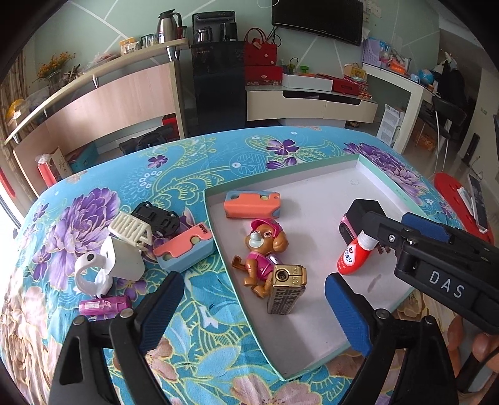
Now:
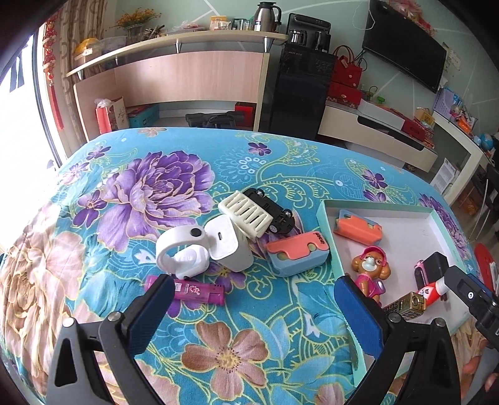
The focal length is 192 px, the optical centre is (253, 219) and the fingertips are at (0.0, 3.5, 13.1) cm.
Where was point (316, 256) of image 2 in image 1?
[199, 248]
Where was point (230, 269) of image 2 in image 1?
[132, 280]
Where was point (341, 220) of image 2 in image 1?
[227, 202]
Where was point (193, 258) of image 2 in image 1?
[102, 278]
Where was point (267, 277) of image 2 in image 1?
[163, 279]
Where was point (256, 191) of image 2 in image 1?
[144, 204]
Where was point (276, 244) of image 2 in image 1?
[162, 247]
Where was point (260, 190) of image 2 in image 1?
[147, 202]
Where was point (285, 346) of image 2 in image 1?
[186, 341]
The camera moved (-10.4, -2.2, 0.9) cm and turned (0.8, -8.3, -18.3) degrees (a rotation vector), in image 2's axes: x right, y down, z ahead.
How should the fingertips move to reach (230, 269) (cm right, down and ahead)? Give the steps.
In image 1: (132, 280)
Lens distortion: too large to triangulate
Depth by eye ≈ 18.1 cm
Right of the camera ≈ -2.2 cm
Down from the camera ≈ 4.9 cm
Offset = (right, down, depth) − fingertips = (-2.2, 4.9, 18.1) − (0.0, 3.5, 13.1) = (-2.2, 1.4, 5.0) cm
Between the fingers? no
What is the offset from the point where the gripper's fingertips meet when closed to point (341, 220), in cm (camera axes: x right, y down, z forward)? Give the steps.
In image 1: (227, 202)
Lens distortion: too large to triangulate
Depth by eye ≈ 22.7 cm
Right of the camera ≈ 11.4 cm
Down from the camera ≈ 0.0 cm
Offset = (right, down, depth) − fingertips = (11.4, 0.0, 22.7) − (0.0, 3.5, 13.1) = (11.4, -3.5, 9.6) cm
Between the fingers? no
